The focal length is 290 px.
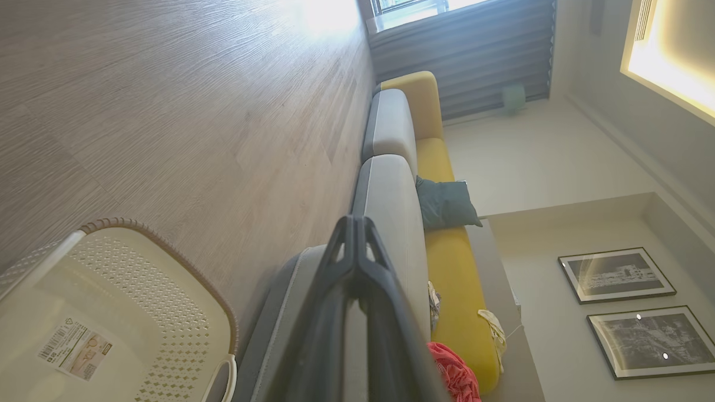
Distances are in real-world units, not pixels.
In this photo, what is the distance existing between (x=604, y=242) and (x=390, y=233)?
2.05m

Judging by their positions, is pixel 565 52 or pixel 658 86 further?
pixel 565 52

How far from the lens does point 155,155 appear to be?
55.0cm

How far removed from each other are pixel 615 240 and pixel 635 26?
173.2cm

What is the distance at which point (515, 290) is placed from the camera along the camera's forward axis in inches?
86.06

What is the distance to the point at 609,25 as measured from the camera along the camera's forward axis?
99.31 inches

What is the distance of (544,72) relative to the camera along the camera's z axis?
128.70 inches

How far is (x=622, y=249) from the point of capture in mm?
2162

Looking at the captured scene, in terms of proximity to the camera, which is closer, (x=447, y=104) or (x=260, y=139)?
(x=260, y=139)

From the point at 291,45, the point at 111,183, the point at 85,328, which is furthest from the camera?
the point at 291,45

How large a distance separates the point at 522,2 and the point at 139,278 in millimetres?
3866

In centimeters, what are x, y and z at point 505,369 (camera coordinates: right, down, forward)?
(79.9, 91.2, 155.4)

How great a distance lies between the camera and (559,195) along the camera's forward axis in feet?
7.83

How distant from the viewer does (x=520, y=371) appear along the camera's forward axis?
1.53 m

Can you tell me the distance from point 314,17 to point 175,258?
62.01 inches

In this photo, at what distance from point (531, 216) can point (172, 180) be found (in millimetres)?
2601

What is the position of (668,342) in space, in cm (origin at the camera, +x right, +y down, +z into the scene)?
(192.8, 88.6, 166.9)

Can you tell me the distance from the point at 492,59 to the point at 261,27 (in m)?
3.13

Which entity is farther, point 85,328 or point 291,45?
point 291,45

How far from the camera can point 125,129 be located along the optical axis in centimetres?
49.7

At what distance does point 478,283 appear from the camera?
176.8cm

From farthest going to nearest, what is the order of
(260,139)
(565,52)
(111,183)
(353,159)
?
(565,52) > (353,159) > (260,139) > (111,183)

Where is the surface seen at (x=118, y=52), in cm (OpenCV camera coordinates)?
(-43.1, -26.7, 49.9)
